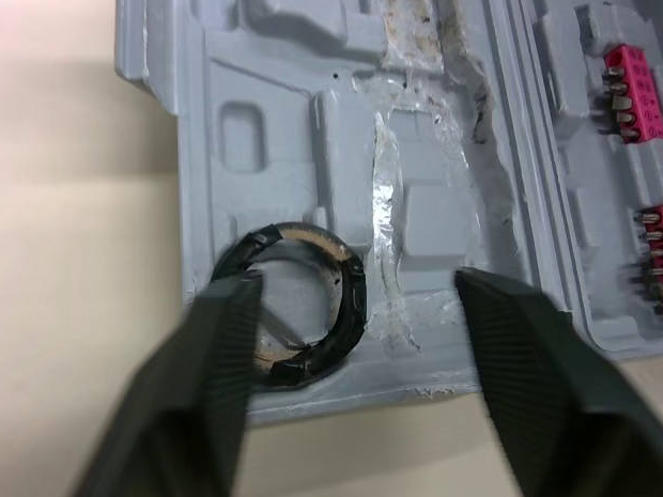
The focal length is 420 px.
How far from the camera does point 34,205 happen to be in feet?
0.388

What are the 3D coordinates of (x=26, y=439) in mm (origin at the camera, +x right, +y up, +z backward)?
(-79, -50, -108)

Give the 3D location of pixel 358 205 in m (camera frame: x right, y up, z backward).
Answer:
(0.008, 0.013, -0.133)

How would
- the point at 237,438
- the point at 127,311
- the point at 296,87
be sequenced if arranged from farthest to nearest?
the point at 296,87 > the point at 127,311 > the point at 237,438

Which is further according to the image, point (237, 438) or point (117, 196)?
point (117, 196)

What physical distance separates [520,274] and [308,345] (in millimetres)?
82

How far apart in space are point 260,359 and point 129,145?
77 mm

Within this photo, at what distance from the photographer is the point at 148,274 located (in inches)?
4.81

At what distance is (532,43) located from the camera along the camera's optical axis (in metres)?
0.169

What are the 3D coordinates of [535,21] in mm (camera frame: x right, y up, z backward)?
(87, 97, -179)

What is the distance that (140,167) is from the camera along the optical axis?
128 mm

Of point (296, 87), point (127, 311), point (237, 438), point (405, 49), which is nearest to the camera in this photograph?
point (237, 438)

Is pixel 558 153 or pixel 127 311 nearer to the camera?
pixel 127 311

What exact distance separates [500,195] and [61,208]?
0.145 meters

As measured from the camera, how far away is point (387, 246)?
0.141 m

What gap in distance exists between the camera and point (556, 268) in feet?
0.497

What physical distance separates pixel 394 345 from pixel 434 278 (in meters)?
0.028

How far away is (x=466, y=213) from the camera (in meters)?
0.155

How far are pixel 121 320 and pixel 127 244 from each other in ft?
0.072

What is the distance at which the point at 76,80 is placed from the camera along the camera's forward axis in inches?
5.06

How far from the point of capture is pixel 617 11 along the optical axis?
0.644 feet

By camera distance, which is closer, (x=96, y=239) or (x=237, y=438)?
(x=237, y=438)

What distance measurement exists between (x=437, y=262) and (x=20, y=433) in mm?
131
